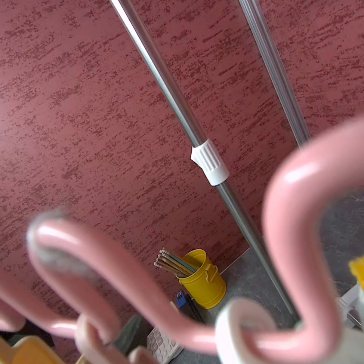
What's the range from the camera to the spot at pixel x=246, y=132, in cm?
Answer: Looks like 74.5 centimetres.
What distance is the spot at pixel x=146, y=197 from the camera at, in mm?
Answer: Roughly 711 millimetres from the viewpoint.
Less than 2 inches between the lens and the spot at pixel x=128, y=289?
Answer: No
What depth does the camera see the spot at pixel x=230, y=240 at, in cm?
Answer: Maybe 79.9 centimetres.
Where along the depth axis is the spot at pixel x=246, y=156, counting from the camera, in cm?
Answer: Looks like 76.1 centimetres.
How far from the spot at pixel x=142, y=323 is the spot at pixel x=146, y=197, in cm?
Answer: Somewhere around 62.8 centimetres.
